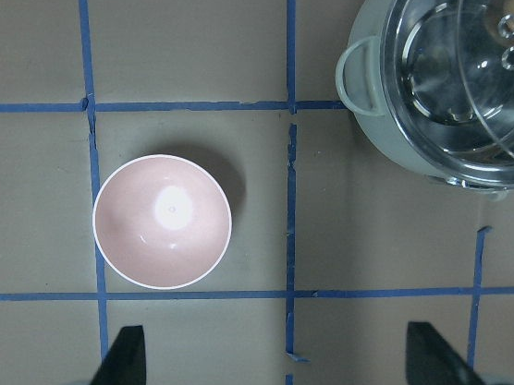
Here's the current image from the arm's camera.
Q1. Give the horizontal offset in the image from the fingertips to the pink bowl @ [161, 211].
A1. left by 110 millimeters

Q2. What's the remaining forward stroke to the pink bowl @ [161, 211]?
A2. 363 millimeters

